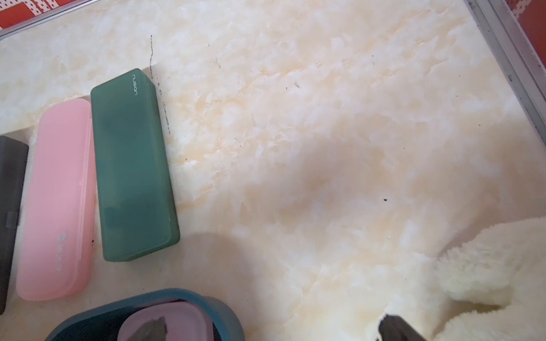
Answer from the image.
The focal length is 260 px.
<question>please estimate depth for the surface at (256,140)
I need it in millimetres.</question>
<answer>293</answer>
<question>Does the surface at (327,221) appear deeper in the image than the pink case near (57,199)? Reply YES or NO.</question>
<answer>NO</answer>
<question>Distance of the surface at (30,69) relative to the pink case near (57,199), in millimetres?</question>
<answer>231</answer>
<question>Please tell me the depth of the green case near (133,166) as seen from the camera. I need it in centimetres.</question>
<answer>28.4</answer>
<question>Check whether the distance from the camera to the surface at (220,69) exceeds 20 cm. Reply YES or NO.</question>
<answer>YES</answer>
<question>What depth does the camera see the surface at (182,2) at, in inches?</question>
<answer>15.1</answer>
